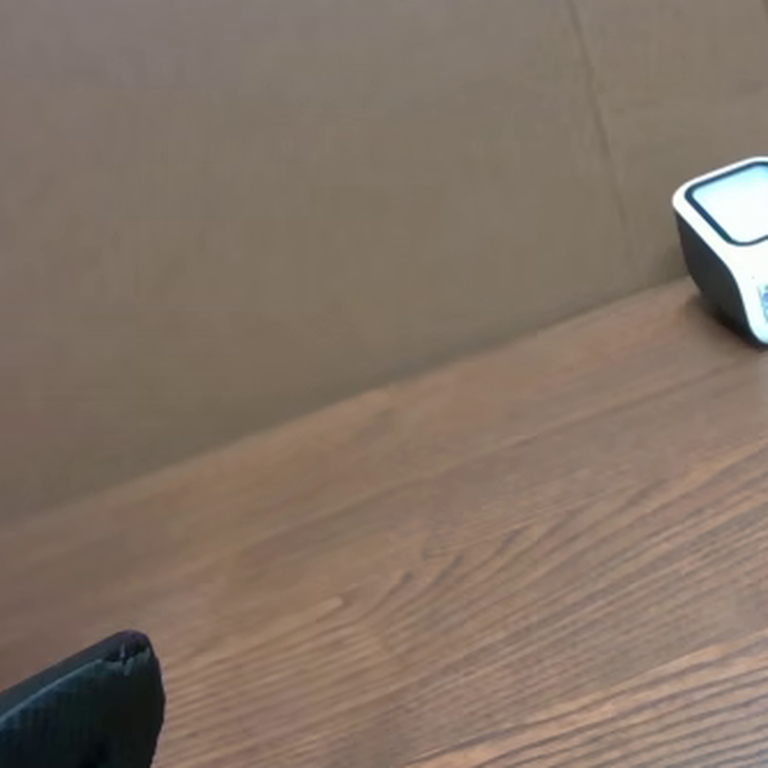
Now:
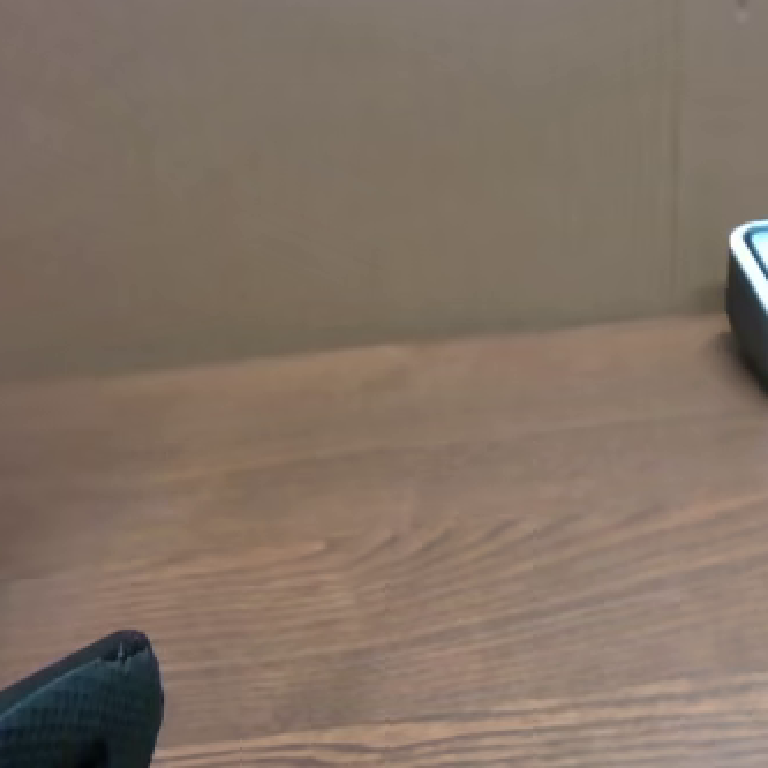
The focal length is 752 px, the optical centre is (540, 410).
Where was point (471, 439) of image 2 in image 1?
[466, 460]
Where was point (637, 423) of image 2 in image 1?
[624, 404]
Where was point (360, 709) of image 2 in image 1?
[401, 751]
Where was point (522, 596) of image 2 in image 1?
[539, 602]
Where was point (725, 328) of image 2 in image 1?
[692, 290]
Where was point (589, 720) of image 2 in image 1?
[625, 709]
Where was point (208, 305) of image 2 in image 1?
[190, 395]
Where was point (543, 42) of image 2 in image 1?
[441, 59]
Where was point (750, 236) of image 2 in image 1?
[692, 193]
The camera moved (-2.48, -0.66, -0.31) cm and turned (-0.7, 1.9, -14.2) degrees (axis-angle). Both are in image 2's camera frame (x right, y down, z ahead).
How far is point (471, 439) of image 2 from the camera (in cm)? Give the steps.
Match in image 1: (466, 460)
Lens distortion: small
Corrected for the turn = (466, 460) rotated by (0.7, -1.9, 14.2) degrees = (432, 428)
Parallax in x = 432 − 471 = -39 px
Pixels from centre = 432 − 540 = -108 px
Depth = (focal length × move right − pixels from centre × move ahead) / parallax = (752 × (-2.48) − (-108) × (-0.31)) / (-39) = (-1864.96 − 33.48) / (-39) = -1898.44 / (-39) = 48.7 cm
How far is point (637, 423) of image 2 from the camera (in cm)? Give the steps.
Match in image 1: (624, 404)
Lens distortion: small
Corrected for the turn = (624, 404) rotated by (0.7, -1.9, 14.2) degrees = (599, 413)
Parallax in x = 599 − 637 = -38 px
Pixels from centre = 599 − 540 = 59 px
Depth = (focal length × move right − pixels from centre × move ahead) / parallax = (752 × (-2.48) − 59 × (-0.31)) / (-38) = (-1864.96 − (-18.29)) / (-38) = -1846.67 / (-38) = 48.6 cm
